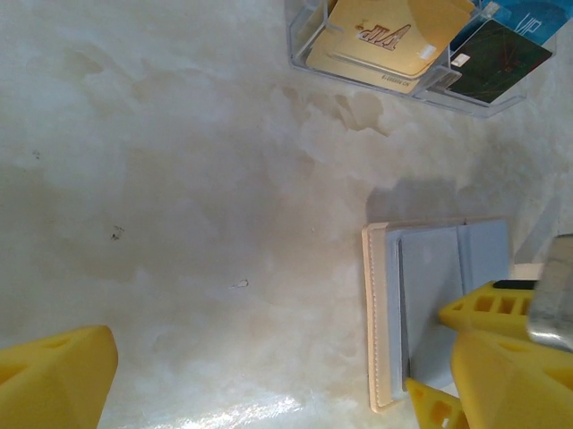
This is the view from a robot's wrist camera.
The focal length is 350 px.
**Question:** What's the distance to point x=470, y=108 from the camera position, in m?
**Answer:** 0.279 m

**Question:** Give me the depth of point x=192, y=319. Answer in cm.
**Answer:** 14.6 cm

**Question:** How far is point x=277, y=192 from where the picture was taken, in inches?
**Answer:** 6.9 in

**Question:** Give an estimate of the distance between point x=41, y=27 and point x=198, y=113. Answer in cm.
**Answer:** 6.4 cm

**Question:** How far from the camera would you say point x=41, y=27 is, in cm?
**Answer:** 12.9 cm

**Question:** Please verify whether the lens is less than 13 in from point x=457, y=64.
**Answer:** Yes

